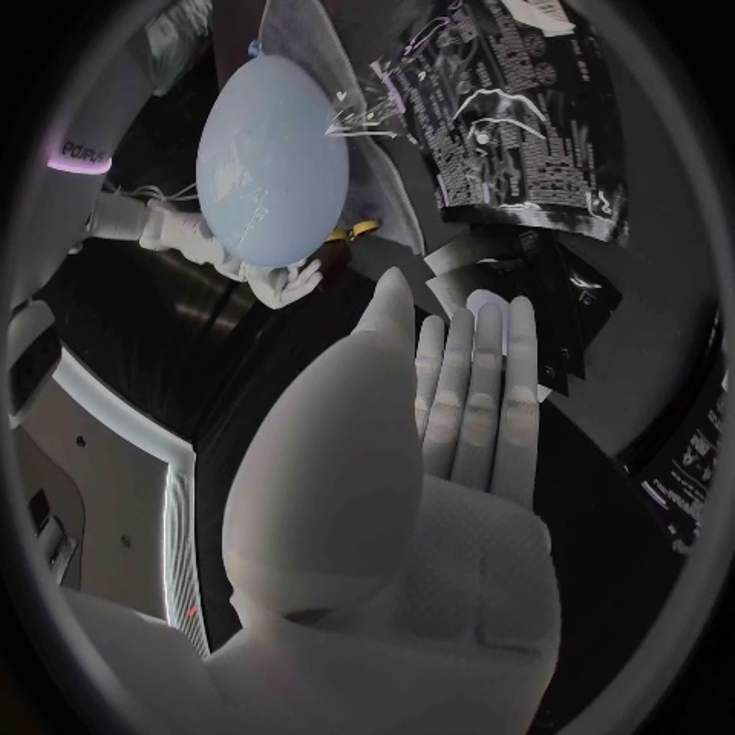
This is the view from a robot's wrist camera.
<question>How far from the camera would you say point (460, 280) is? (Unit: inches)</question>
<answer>Point (460, 280) sits about 8.8 inches away.</answer>
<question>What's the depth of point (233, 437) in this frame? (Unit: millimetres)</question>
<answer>Maybe 1086 millimetres.</answer>
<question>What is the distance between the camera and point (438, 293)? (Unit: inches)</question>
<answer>Its depth is about 10.8 inches.</answer>
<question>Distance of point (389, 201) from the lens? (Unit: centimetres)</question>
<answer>Looks like 23.8 centimetres.</answer>
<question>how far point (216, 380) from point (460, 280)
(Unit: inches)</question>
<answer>66.0 inches</answer>
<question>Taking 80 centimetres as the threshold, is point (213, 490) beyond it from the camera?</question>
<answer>Yes</answer>
